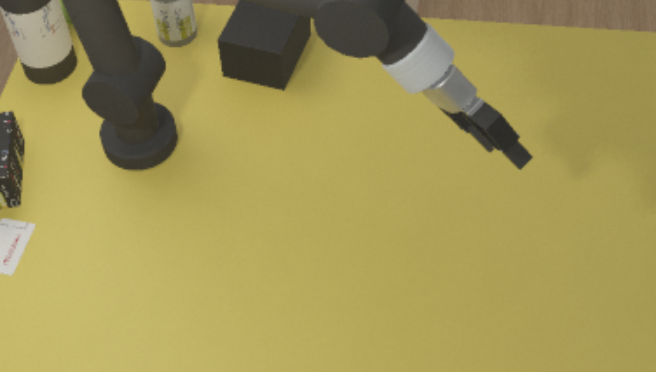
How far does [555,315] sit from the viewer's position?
1283mm

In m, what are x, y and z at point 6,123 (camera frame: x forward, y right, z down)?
(1.393, -0.464, -0.089)

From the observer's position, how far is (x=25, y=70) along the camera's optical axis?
152.5 cm

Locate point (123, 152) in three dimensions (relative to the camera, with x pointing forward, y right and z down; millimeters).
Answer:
(1404, -293, -47)

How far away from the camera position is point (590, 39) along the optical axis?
5.118 ft

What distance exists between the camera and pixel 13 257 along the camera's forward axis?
134.2cm

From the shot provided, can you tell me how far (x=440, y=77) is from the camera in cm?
112.5

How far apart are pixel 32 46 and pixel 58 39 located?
1.64 inches

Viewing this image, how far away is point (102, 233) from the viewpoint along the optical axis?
136.4 cm

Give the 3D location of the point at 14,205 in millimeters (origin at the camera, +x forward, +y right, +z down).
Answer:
(1389, -448, 29)

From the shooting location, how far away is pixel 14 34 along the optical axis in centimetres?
145.0

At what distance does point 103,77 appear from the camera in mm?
1295

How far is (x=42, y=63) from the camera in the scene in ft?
4.902
